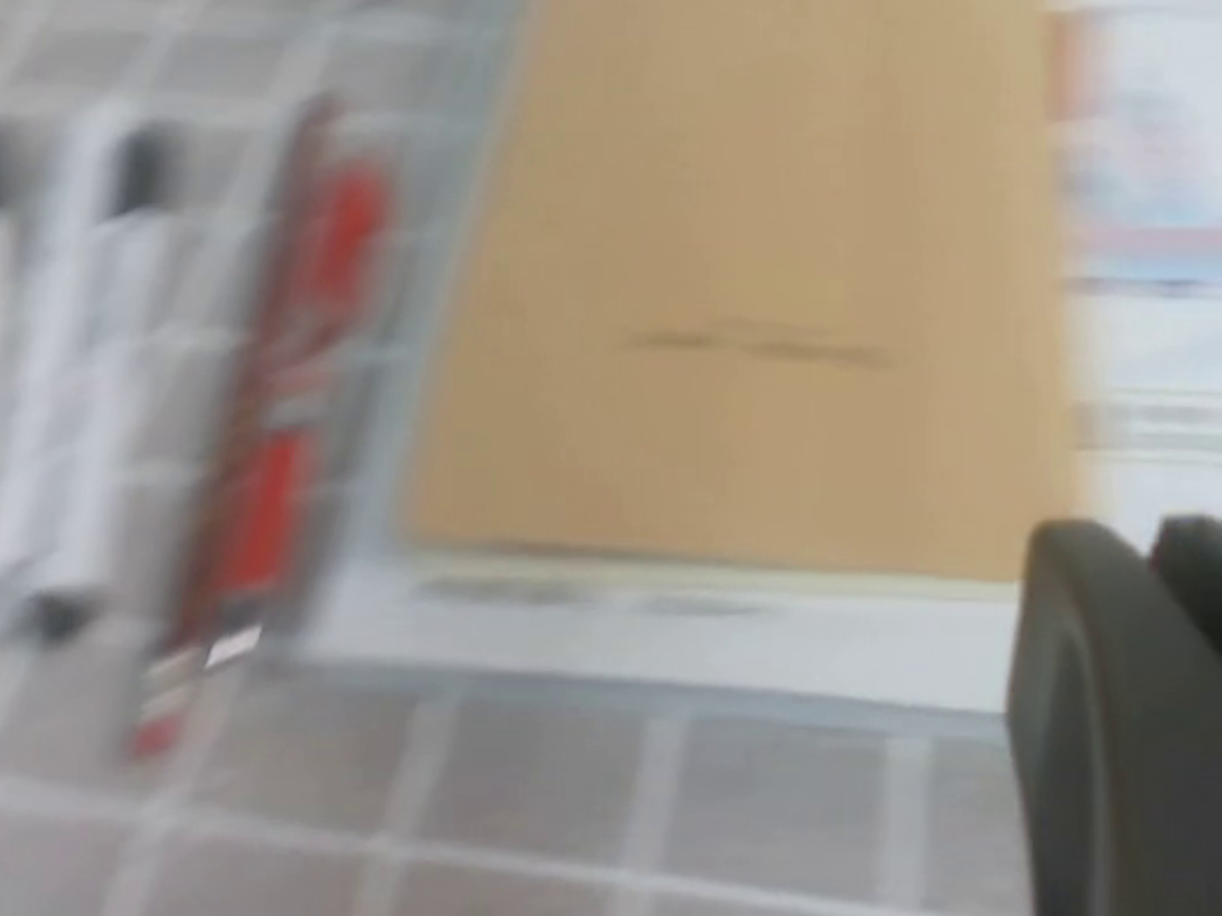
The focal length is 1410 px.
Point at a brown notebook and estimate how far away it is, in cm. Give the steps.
Location: (755, 330)
Edge pixels: (480, 215), (1058, 249)
Size in the image = sqrt((1058 - 480)^2 + (249 - 215)^2) = 579 px
Physical size: about 13.7 cm
Depth = focal length * physical size / size in the image = 1410 * 13.7 / 579 = 33.4 cm
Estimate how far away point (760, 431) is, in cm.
30.1
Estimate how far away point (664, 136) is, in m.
0.354
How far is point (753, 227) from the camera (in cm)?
33.5
